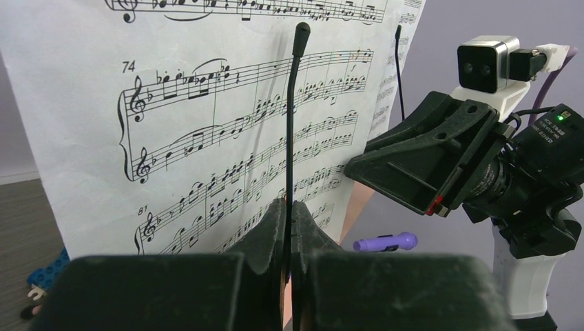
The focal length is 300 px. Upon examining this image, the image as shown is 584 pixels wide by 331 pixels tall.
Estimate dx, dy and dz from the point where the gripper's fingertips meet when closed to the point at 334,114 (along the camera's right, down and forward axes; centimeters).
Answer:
(3.1, -5.3, 4.9)

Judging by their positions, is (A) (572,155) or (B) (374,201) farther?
(B) (374,201)

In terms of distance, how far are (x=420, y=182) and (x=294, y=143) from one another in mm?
123

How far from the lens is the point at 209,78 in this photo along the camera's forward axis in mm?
93

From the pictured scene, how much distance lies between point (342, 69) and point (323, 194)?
0.094 m

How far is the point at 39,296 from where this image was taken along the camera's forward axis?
497 mm

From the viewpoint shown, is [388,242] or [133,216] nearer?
[133,216]

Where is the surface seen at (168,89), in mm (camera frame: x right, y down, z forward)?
(-34, -21, 81)

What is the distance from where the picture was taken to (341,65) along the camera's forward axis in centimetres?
17.8

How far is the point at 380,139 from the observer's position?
25.2 cm

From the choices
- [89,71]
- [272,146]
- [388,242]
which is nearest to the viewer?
[89,71]

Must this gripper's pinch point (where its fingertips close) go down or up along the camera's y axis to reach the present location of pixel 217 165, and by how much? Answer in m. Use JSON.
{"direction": "up", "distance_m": 0.019}

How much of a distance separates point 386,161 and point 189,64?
0.183 metres

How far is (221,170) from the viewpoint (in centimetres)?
12.0

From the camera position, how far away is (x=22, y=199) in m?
0.602

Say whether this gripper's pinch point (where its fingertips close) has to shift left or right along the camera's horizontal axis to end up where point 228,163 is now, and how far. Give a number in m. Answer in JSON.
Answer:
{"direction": "left", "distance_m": 0.024}

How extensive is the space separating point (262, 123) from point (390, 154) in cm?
13.2

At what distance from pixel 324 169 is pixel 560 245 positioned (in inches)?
10.42

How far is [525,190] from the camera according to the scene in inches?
11.16

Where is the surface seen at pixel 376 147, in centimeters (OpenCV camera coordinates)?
(7.1, -1.6, 25.0)

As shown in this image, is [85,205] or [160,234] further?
[160,234]

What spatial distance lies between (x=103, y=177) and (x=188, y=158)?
2.9cm

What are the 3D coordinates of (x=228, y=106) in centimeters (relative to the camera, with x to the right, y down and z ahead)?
(-2.3, -2.2, 10.7)

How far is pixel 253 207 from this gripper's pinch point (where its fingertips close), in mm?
22

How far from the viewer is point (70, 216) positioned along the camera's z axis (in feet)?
0.232

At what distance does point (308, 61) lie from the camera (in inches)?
5.89

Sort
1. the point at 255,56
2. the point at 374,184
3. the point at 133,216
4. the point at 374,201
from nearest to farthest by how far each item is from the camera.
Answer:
the point at 133,216
the point at 255,56
the point at 374,184
the point at 374,201
